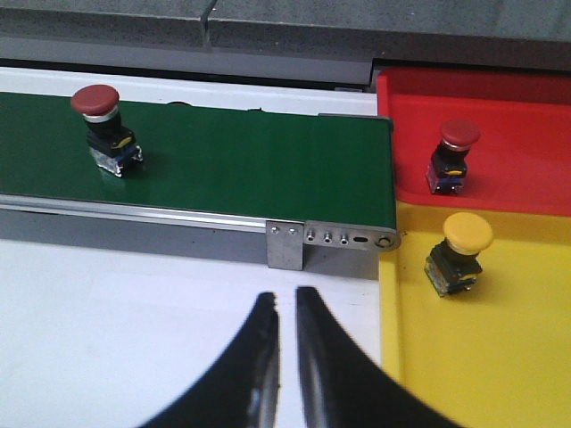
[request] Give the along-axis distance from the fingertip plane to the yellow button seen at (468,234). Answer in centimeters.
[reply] 21.9 cm
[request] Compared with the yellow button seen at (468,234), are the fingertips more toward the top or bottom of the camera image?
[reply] Bottom
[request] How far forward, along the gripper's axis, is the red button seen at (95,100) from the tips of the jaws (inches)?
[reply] 10.9 in
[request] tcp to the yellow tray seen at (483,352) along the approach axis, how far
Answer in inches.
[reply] 7.8 in
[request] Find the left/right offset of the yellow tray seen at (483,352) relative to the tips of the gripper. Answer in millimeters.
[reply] 158 mm to the right
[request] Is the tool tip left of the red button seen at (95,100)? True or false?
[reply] False
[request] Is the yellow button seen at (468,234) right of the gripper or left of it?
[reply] Right
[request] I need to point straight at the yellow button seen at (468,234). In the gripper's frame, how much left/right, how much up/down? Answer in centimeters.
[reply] 14.1 cm to the right, 7.3 cm down
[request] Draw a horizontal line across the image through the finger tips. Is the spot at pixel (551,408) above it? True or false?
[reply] False
